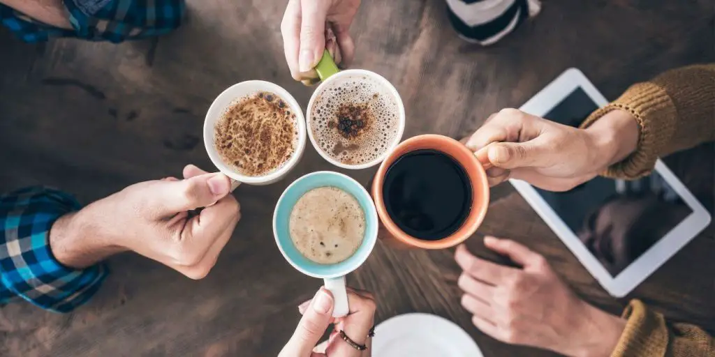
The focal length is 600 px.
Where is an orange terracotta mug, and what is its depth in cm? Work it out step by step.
Pixel: (469, 169)
Opposite edges: (383, 240), (473, 154)
Apparent size = √((473 − 383)² + (240 − 154)²) = 124 px
True size ≈ 10.0 cm
Depth = focal length × true size ÷ apparent size = 600 × 10.0 ÷ 124 = 48.4 cm
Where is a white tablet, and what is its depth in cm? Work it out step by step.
Pixel: (613, 206)
Opposite edges: (540, 92), (653, 270)
Apparent size = √((653 − 540)² + (270 − 92)²) = 211 px
True size ≈ 23.2 cm
Depth = focal length × true size ÷ apparent size = 600 × 23.2 ÷ 211 = 66.0 cm
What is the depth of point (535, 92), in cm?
67.3
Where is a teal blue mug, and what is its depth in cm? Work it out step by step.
Pixel: (310, 266)
Opposite edges: (313, 173), (341, 316)
Apparent size = √((341 − 313)² + (316 − 173)²) = 146 px
True size ≈ 12.6 cm
Depth = focal length × true size ÷ apparent size = 600 × 12.6 ÷ 146 = 51.8 cm
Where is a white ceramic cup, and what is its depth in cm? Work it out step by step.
Pixel: (232, 99)
Opposite edges: (238, 84), (265, 183)
Apparent size = √((265 − 238)² + (183 − 84)²) = 103 px
True size ≈ 8.9 cm
Depth = focal length × true size ÷ apparent size = 600 × 8.9 ÷ 103 = 51.8 cm
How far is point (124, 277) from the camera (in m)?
0.655
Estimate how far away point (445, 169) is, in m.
0.520
